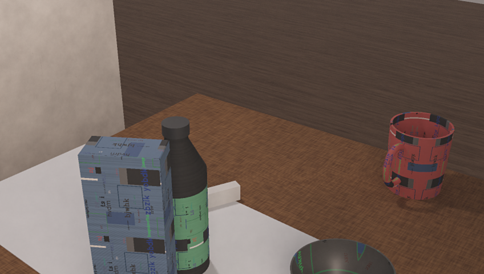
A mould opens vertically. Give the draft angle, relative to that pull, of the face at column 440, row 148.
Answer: 1°
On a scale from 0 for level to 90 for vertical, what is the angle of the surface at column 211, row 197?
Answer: 89°
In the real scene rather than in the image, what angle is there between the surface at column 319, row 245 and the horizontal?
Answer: 81°
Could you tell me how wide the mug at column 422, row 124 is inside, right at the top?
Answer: 0.081 m
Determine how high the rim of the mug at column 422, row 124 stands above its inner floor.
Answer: 0.095 m
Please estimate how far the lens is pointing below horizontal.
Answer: 27°
